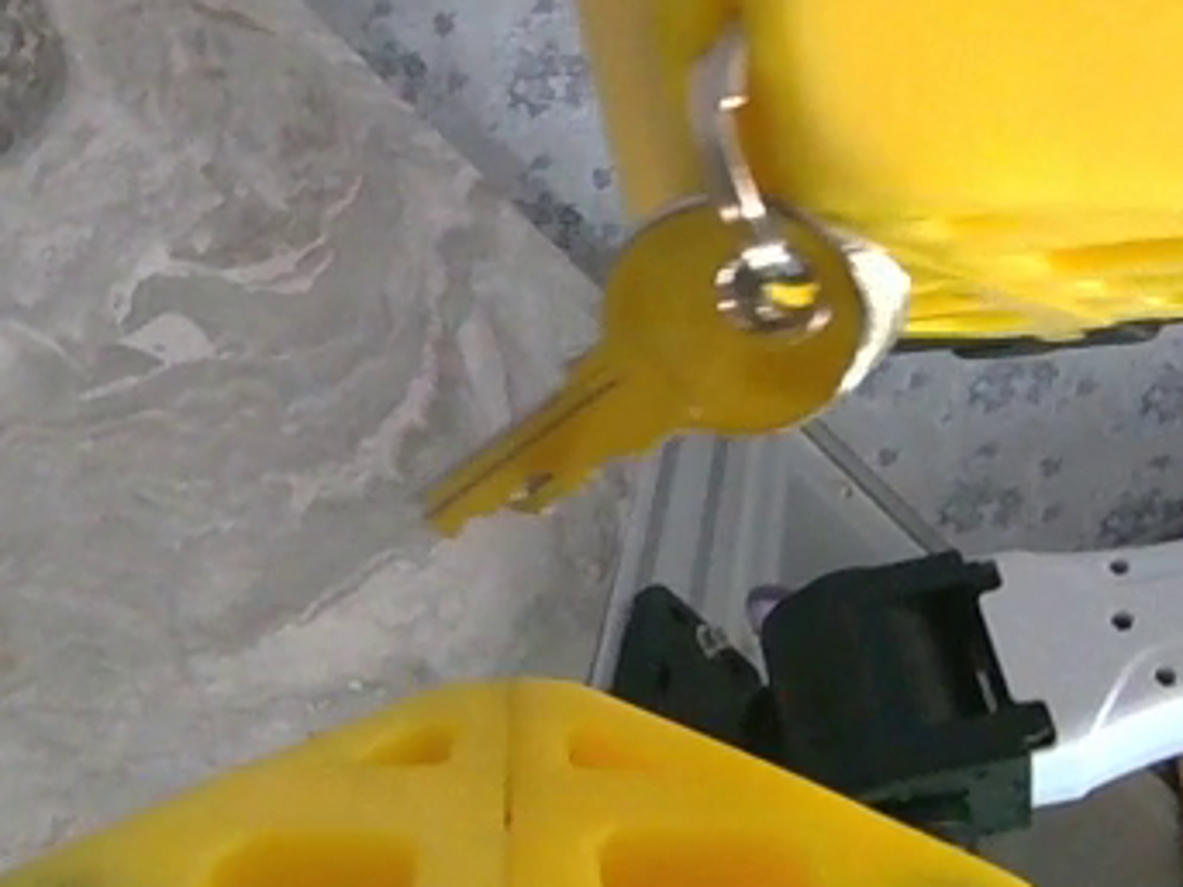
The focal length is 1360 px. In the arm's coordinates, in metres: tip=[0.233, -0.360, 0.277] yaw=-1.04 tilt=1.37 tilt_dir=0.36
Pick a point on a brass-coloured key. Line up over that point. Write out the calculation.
Brass-coloured key: pixel (694, 350)
Where the gripper would land: below the image
Gap right in the image ≈ -0.004 m
Gap up in the image ≈ 0.019 m
Image right, in the arm's axes = (cos(yaw), sin(yaw)) = (cos(-1.04), sin(-1.04)) = (0.506, -0.862)
Image up, in the arm's axes = (-sin(yaw), cos(yaw)) = (0.862, 0.506)
Move = gap right × image right + gap up × image up = -0.004 × (0.506, -0.862) + 0.019 × (0.862, 0.506) = (0.014, 0.013) m
New position = tip + move = (0.233, -0.360) + (0.014, 0.013) = (0.247, -0.347) m
Distance to move = √(0.014² + 0.013²) = 0.019 m
Lined up before the move (within 0.02 m)? 0.019 < 0.02, so yes
